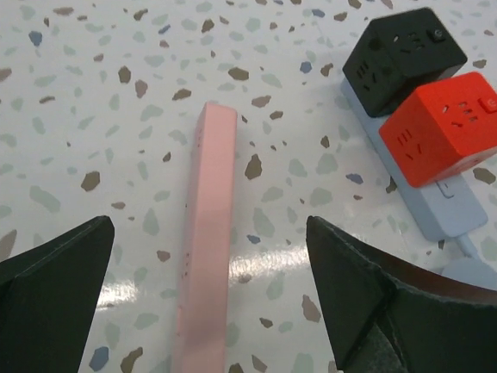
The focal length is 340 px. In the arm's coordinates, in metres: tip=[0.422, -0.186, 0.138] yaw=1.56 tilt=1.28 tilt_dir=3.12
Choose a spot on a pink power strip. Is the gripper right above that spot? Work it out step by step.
Pink power strip: at (214, 150)
Spot straight below the gripper: (207, 258)
Gap right in the picture: about 0.005 m
Gap up in the picture: about 0.080 m
Picture right, in the arm's axes = (cos(yaw), sin(yaw)) = (cos(1.56), sin(1.56)) = (0.011, 1.000)
Picture up, in the arm's axes = (-sin(yaw), cos(yaw)) = (-1.000, 0.011)
Move = gap right * picture right + gap up * picture up = 0.005 * (0.011, 1.000) + 0.080 * (-1.000, 0.011) = (-0.080, 0.006) m
New position = tip + move = (0.422, -0.186) + (-0.080, 0.006) = (0.342, -0.180) m
Length of the move = sqrt((-0.080)^2 + 0.006^2) = 0.080 m
Lined up (within 0.02 m)? 0.080 >= 0.02, so no
